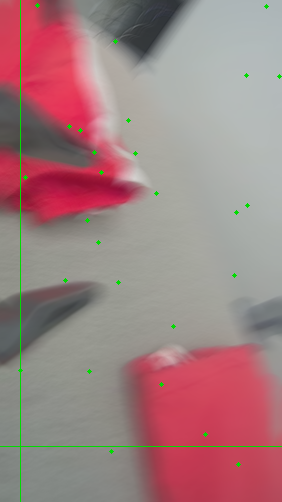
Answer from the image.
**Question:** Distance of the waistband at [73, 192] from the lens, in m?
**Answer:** Approximately 0.230 meters.

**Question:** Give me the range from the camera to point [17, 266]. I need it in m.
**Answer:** I'd estimate 0.207 meters.

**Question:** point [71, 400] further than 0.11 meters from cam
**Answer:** Yep

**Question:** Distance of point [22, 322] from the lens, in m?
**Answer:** 0.075 meters, roughly.

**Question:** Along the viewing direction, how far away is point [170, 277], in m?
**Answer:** Maybe 0.315 meters.

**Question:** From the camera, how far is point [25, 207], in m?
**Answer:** That's 0.220 meters.

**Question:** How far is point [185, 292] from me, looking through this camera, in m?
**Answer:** About 0.323 meters.

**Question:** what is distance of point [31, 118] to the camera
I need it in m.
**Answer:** I'd say 0.071 meters.

